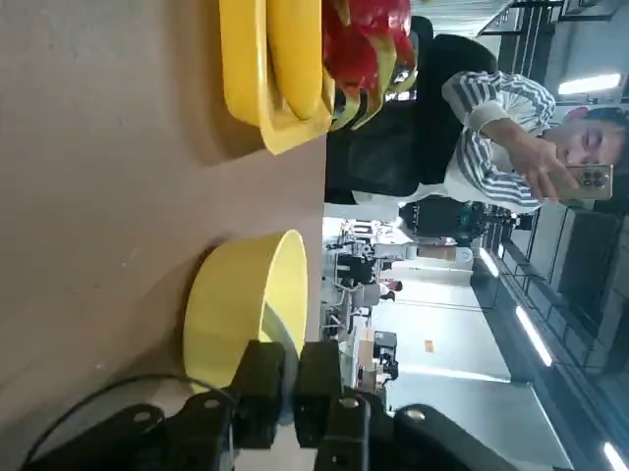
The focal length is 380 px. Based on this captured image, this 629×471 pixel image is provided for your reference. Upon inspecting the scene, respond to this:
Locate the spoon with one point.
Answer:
[278,340]

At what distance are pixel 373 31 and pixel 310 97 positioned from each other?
0.07 m

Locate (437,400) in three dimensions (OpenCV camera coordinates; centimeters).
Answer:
(167.5, 225.0, 526.3)

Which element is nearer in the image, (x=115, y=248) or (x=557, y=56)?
(x=115, y=248)

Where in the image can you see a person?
[512, 127]

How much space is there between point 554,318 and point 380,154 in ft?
16.85

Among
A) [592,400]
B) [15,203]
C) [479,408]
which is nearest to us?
[15,203]

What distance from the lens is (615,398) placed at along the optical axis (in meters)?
4.00

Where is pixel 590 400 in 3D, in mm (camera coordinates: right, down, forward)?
(2985, 1770, 4126)

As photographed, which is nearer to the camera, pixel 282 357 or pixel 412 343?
pixel 282 357

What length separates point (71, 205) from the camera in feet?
0.41

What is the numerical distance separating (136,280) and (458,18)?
6.81 m

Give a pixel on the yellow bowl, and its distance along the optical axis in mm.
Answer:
(241, 303), 182 mm

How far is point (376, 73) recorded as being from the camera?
12.01 inches

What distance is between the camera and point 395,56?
0.969 feet

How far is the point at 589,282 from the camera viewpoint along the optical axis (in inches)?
185.26

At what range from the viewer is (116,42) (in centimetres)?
13.8

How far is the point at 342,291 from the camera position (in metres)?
5.77

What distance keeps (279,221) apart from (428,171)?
2.978ft

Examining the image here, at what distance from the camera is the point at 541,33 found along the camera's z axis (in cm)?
589.7
